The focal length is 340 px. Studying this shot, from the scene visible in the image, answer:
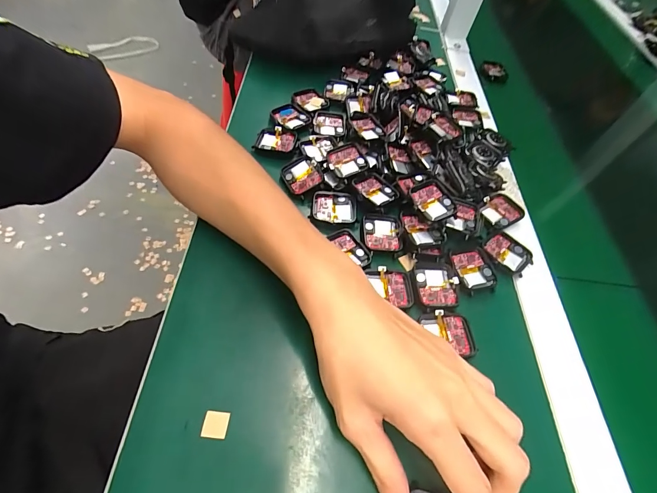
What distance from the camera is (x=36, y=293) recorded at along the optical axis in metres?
1.025

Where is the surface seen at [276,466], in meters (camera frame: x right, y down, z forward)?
(-0.033, 0.141, 0.219)

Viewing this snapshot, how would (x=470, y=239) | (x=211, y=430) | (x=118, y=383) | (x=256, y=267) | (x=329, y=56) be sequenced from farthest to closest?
(x=329, y=56)
(x=118, y=383)
(x=470, y=239)
(x=256, y=267)
(x=211, y=430)

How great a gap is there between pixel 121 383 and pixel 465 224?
39.7 cm

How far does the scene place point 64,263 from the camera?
1.079 metres

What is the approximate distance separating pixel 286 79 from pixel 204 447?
48.5 centimetres

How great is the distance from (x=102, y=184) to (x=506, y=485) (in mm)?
1478

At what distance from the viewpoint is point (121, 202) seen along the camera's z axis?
4.100 ft

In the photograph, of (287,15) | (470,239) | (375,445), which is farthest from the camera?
(287,15)

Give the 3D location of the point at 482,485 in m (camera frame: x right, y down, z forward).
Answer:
(0.082, 0.126, 0.182)

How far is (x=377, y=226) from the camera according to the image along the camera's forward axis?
0.328 metres

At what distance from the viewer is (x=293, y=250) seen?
0.784ft

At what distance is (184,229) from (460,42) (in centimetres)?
101.0

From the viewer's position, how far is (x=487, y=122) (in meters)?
0.455

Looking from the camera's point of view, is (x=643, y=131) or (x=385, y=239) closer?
(x=385, y=239)

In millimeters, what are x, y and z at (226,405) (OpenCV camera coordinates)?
(-71, 110, 237)

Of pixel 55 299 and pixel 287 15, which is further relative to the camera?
pixel 55 299

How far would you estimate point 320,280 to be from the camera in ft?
0.768

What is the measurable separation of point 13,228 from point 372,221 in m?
1.314

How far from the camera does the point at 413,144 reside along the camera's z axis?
369mm

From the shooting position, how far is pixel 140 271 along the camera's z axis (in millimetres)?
1089

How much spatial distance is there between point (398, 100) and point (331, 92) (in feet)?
0.293

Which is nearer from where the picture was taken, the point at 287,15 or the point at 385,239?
the point at 385,239
